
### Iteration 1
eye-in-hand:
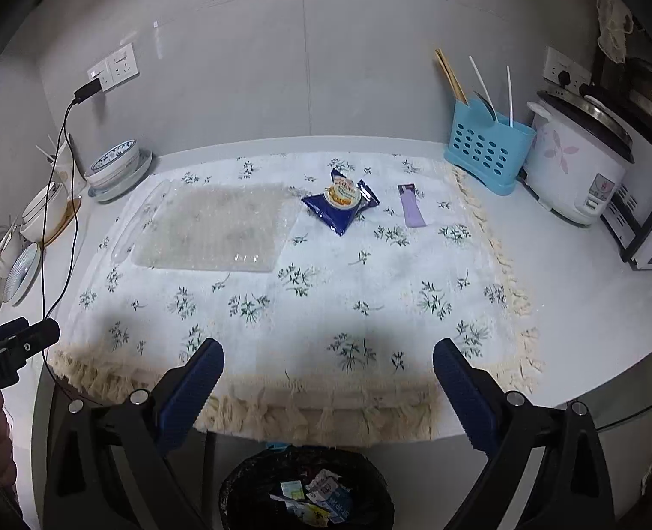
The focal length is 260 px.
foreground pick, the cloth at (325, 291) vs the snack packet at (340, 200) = The cloth

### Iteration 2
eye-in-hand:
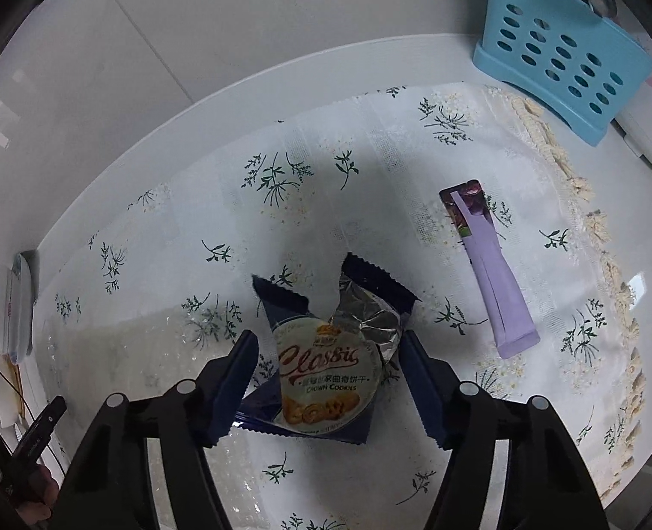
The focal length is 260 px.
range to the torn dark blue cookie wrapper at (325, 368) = 9.3 cm

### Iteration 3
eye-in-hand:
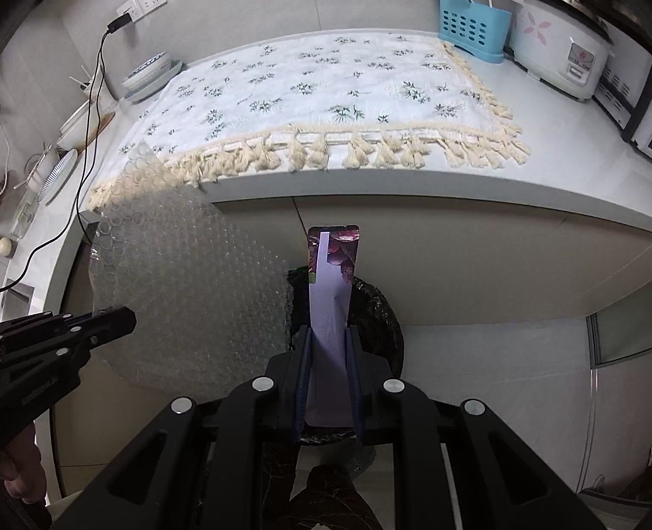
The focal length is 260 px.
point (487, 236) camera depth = 33.1 cm
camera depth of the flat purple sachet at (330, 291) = 12.6 cm
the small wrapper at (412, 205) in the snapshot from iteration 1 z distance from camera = 36.1 cm
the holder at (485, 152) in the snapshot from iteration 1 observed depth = 37.9 cm
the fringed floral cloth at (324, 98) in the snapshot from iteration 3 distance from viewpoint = 28.7 cm
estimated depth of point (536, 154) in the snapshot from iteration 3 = 22.0 cm
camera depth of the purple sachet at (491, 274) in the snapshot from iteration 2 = 12.4 cm
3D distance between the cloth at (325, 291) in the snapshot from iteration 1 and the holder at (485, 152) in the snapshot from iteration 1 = 38.1 cm
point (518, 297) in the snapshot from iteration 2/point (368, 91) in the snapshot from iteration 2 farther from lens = Point (368, 91) in the snapshot from iteration 2
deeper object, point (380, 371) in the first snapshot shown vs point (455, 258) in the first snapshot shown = Point (455, 258) in the first snapshot shown
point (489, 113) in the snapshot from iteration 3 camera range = 24.4 cm
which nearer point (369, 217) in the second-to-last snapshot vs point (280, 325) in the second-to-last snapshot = Point (280, 325) in the second-to-last snapshot
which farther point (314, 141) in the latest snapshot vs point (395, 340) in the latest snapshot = Point (395, 340) in the latest snapshot
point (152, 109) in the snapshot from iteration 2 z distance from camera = 19.4 cm
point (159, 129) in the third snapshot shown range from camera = 34.5 cm
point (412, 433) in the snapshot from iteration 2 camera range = 11.2 cm
